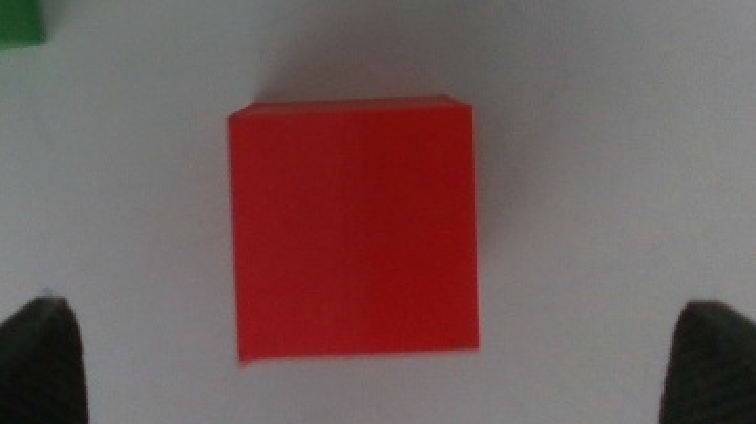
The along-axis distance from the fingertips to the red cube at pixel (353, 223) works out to 2.6 inches.
